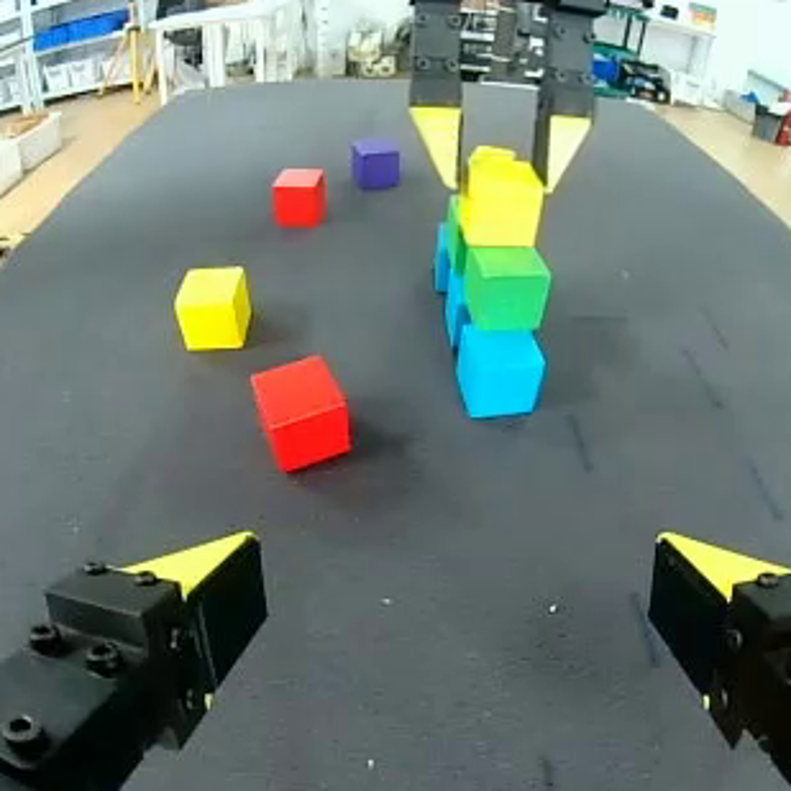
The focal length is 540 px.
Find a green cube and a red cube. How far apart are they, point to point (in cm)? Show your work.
Green cube: at (508, 280), depth ≈ 21.9 cm
Red cube: at (298, 395), depth ≈ 19.6 cm
Difference in the image plane ≈ 9.2 cm
Depth difference = 21.9 - 19.6 = 2.3 cm
Distance = √(difference in the image plane² + depth difference²) = √(9.2² + 2.3²) = 9.5 cm
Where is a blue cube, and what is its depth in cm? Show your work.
Position in the image: (497, 369)
Opposite edges: (494, 415), (504, 334)
Span in the image = √((504 - 494)² + (415 - 334)²) = 82 px
Actual span ≈ 3.6 cm
Depth = focal length × actual span / span in the image = 540 × 3.6 / 82 = 23.7 cm
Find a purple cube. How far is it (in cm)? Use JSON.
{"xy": [372, 154], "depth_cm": 38.4}
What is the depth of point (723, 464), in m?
0.231
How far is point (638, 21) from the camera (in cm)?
371.4
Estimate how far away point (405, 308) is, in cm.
29.2
